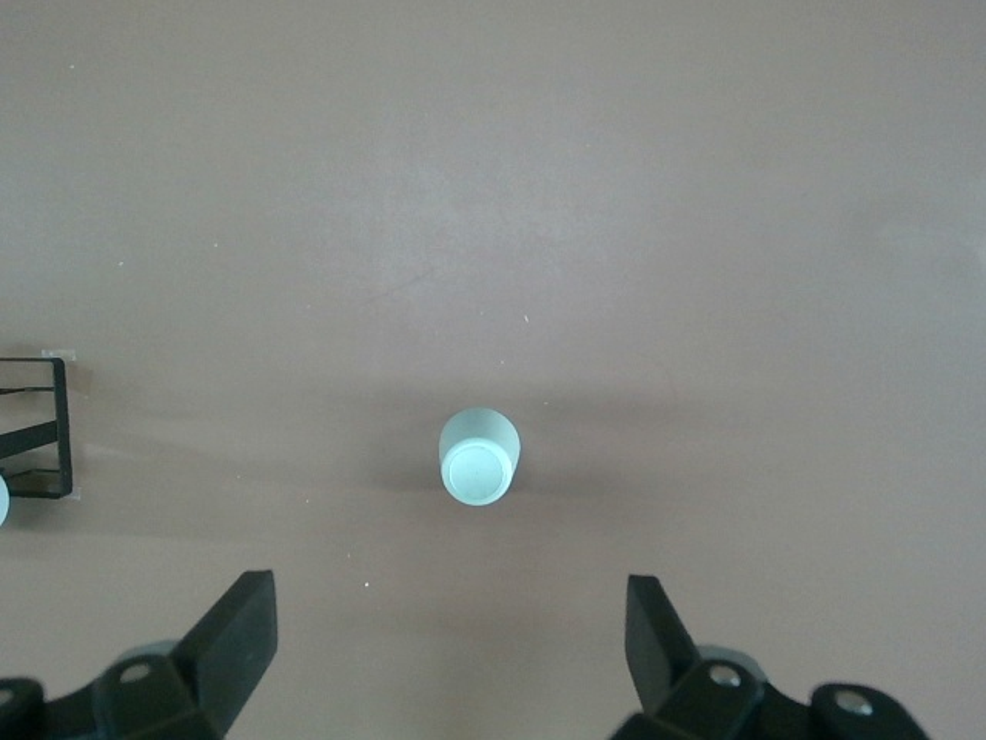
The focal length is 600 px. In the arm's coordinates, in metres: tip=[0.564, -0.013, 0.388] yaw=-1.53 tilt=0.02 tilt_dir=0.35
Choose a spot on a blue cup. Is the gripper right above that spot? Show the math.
Blue cup: pixel (481, 440)
Spot straight below the gripper: (483, 395)
Offset right in the picture ≈ -0.001 m
Offset up in the picture ≈ -0.025 m
Picture right, in the arm's axes = (cos(yaw), sin(yaw)) = (cos(-1.53), sin(-1.53)) = (0.041, -0.999)
Picture up, in the arm's axes = (-sin(yaw), cos(yaw)) = (0.999, 0.041)
Move = offset right × picture right + offset up × picture up = -0.001 × (0.041, -0.999) + (-0.025) × (0.999, 0.041) = (-0.025, 0.000) m
New position = tip + move = (0.564, -0.013) + (-0.025, 0.000) = (0.539, -0.013) m
Length of the move = √((-0.025)² + 0.000²) = 0.025 m
Lined up (within 0.02 m)? 0.025 ≥ 0.02, so no
